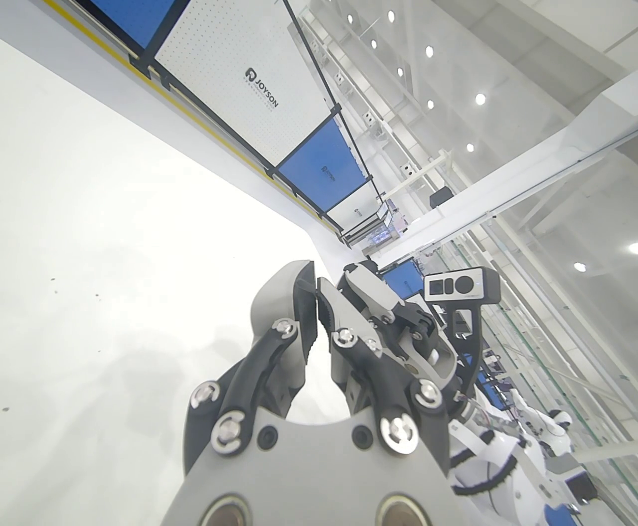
What's the straight distance from the point at (207, 30) over to the point at (504, 260)?
[A] 17.3 feet
[B] 36.9 feet
[A] 17.3 feet
What's the straight distance from the point at (159, 149) over to the point at (379, 217)?
[A] 13.1 feet
[B] 7.6 feet
[C] 4.4 feet
[A] 13.1 feet
What's the straight distance from the point at (453, 390) over to the point at (542, 253)?
[A] 23.4 feet
[B] 46.4 feet
[C] 32.9 feet
[D] 16.6 feet
[D] 16.6 feet
Report the depth value at the point at (453, 390).
[A] 4.6 feet
[B] 0.6 feet
[C] 2.3 feet
[D] 1.2 feet
[B] 0.6 feet
